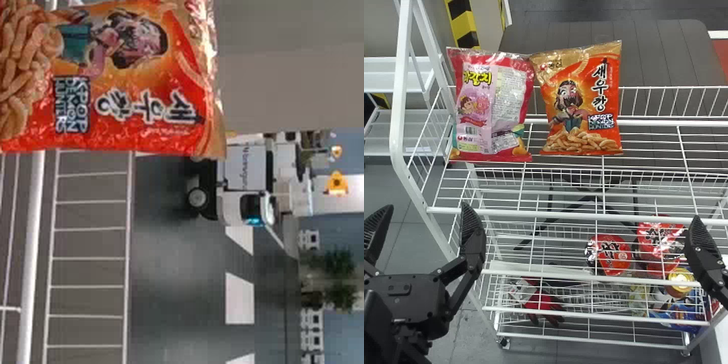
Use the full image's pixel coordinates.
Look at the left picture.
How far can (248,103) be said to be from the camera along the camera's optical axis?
2.076m

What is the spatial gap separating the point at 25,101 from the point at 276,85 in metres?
1.517

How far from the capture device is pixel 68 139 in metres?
0.503

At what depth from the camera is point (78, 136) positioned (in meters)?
0.507

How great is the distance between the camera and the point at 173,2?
548 millimetres

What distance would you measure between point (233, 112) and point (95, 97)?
1.688 metres

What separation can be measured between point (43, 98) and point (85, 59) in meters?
0.053

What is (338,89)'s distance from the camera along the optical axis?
1.911 metres

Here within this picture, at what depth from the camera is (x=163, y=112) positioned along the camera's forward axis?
1.724 feet

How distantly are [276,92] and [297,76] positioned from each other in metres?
0.137

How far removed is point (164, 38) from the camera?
528 millimetres

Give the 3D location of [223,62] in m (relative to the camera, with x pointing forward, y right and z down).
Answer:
(1.777, 0.127, -0.371)

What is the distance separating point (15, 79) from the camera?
1.626 feet

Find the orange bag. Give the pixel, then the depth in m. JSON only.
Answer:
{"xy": [107, 76], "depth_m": 0.519}

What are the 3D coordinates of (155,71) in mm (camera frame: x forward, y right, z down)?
(521, -23, -100)
